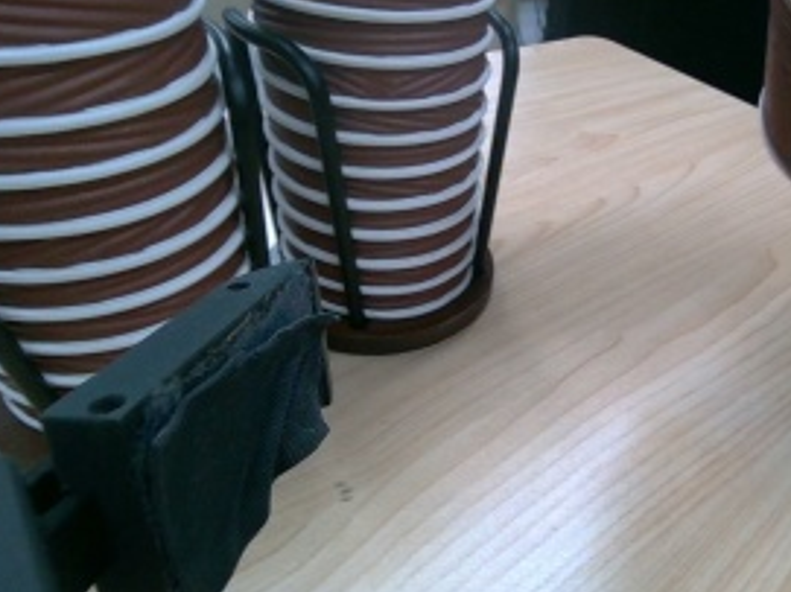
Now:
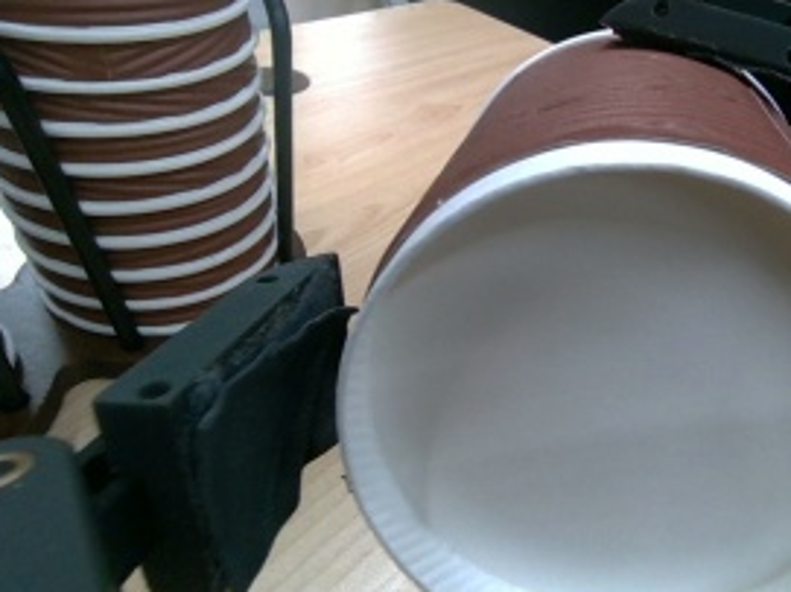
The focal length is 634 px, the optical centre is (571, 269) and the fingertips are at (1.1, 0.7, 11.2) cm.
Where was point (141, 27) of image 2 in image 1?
[420, 57]
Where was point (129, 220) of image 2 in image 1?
[379, 216]
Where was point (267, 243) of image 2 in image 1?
[468, 246]
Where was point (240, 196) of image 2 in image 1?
[459, 203]
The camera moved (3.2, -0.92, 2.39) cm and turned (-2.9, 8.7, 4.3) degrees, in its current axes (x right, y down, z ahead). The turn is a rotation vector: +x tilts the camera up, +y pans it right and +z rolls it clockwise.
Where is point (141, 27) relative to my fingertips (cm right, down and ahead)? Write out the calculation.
Same point in image 1: (420, 57)
Lens distortion: small
With the camera's turn undone = (420, 57) rotated by (2.9, -8.7, -4.3) degrees = (291, 25)
Disparity in x = 291 − 141 = 150 px
Pixels from centre = 291 − 571 = -280 px
Depth = (focal length × move right − pixels from centre × move ahead) ÷ disparity = (634 × 3.2 − (-280) × 2.39) ÷ 150 = (2028.8 − (-669.2)) ÷ 150 = 2698 ÷ 150 = 18.0 cm
Right of the camera ≈ -12.4 cm
Down from the camera ≈ -7.0 cm
Offset = (right, down, depth) − fingertips = (-12.4, -7.0, 18.0) − (1.1, 0.7, 11.2) = (-13.5, -7.7, 6.8) cm
Between the fingers? no
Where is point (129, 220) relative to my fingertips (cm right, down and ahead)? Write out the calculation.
Same point in image 1: (379, 216)
Lens distortion: small
With the camera's turn undone = (379, 216) rotated by (2.9, -8.7, -4.3) degrees = (262, 199)
Disparity in x = 262 − 129 = 133 px
Pixels from centre = 262 − 571 = -309 px
Depth = (focal length × move right − pixels from centre × move ahead) ÷ disparity = (634 × 3.2 − (-309) × 2.39) ÷ 133 = (2028.8 − (-738.51)) ÷ 133 = 2767.31 ÷ 133 = 20.8 cm
Right of the camera ≈ -14.7 cm
Down from the camera ≈ -1.6 cm
Offset = (right, down, depth) − fingertips = (-14.7, -1.6, 20.8) − (1.1, 0.7, 11.2) = (-15.8, -2.3, 9.6) cm
Between the fingers? no
